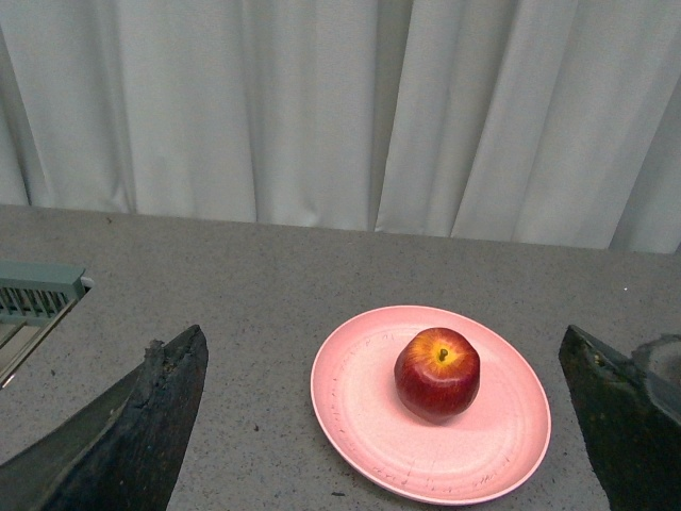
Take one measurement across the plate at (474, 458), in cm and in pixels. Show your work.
Physical size: about 22.3 cm
Edge pixels: (319, 349), (541, 460)
Size in pixels = sqrt((541 - 319)^2 + (460 - 349)^2) = 248 px
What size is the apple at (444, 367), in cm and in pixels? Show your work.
Physical size: about 8.2 cm
Edge pixels: (405, 407), (469, 343)
Size in pixels = sqrt((469 - 405)^2 + (407 - 343)^2) = 91 px
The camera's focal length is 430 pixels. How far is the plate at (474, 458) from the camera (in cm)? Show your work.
Distance = focal length * physical size / size in pixels = 430 * 22.3 / 248 = 38.7 cm
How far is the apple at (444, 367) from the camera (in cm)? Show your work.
Distance = focal length * physical size / size in pixels = 430 * 8.2 / 91 = 38.7 cm
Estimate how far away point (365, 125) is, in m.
0.617
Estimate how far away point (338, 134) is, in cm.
62.8
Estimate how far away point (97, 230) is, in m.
0.679
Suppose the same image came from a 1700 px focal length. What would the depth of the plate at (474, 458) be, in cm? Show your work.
Distance = focal length * physical size / size in pixels = 1700 * 22.3 / 248 = 152.9 cm
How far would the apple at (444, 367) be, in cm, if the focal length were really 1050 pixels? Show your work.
Distance = focal length * physical size / size in pixels = 1050 * 8.2 / 91 = 94.6 cm
